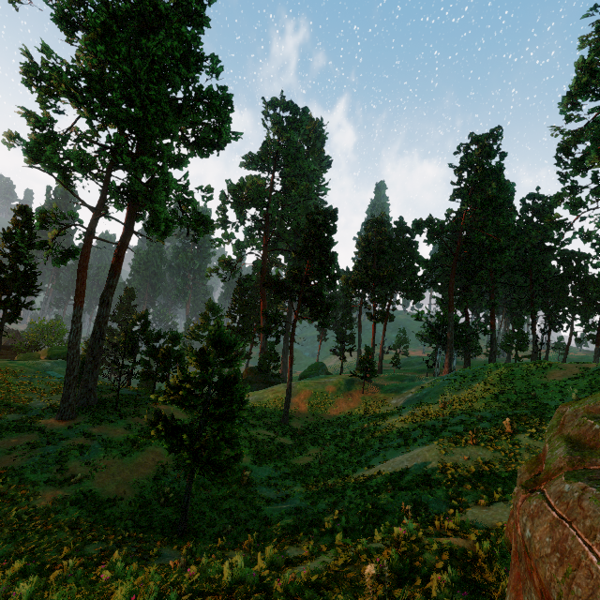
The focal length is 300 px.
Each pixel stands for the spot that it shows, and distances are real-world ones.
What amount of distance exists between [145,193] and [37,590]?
2330 cm

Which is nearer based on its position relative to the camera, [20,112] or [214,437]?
[214,437]

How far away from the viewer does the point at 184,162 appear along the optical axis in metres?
23.3

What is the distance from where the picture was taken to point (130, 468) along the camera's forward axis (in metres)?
16.0

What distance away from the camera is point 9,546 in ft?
33.1

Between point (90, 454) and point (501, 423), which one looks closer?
point (90, 454)

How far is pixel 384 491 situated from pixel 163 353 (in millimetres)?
19436

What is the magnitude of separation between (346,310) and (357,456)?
47.0m

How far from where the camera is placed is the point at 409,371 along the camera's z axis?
59250mm

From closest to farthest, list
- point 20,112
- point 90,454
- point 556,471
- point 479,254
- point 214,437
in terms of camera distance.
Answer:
point 556,471 → point 214,437 → point 90,454 → point 20,112 → point 479,254

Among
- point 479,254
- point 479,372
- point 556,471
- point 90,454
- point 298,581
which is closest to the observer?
point 556,471

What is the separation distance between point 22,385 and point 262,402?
23.1 meters

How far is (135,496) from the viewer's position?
14234 millimetres

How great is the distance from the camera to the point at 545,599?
2.13m

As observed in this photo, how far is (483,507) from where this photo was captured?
10.4m

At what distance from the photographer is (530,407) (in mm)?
21188

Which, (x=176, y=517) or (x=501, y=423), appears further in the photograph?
(x=501, y=423)

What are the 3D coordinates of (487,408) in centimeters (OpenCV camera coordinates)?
(1463, 843, 2334)

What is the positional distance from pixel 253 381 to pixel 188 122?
3950 cm

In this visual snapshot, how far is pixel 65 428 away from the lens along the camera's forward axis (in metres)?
18.4

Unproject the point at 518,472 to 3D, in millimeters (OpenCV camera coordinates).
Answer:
(2873, 2270, 3938)

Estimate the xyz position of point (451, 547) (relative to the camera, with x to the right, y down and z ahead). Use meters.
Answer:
(3.45, 5.65, 6.84)

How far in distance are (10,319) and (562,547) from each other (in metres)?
44.6
